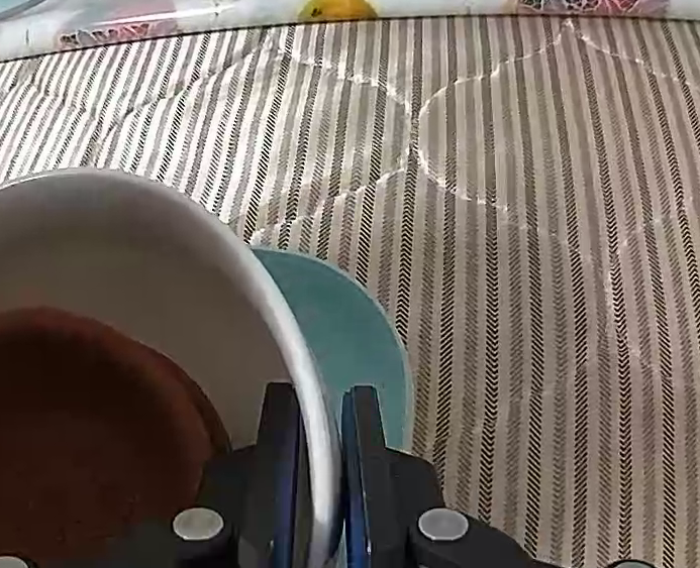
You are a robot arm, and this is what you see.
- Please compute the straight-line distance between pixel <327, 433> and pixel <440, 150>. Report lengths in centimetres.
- 18.1 centimeters
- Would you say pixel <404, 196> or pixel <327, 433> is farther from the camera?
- pixel <404, 196>
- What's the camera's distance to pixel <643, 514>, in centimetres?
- 17.8 centimeters
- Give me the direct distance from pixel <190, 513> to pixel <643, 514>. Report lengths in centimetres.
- 15.9 centimeters
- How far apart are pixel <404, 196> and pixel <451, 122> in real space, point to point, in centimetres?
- 4.3 centimeters
